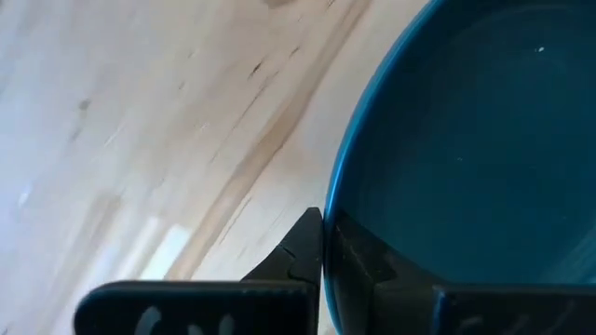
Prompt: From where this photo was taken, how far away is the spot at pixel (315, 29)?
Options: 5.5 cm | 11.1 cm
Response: 11.1 cm

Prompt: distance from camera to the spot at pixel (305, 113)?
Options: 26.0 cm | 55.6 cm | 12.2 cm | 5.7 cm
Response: 12.2 cm

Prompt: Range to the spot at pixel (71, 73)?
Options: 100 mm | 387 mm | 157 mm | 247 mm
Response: 100 mm

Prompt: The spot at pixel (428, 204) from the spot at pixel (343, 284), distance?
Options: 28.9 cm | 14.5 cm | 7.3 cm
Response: 7.3 cm

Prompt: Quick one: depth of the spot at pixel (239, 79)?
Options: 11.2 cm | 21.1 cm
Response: 11.2 cm

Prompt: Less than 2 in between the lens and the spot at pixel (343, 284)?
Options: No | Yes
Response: No

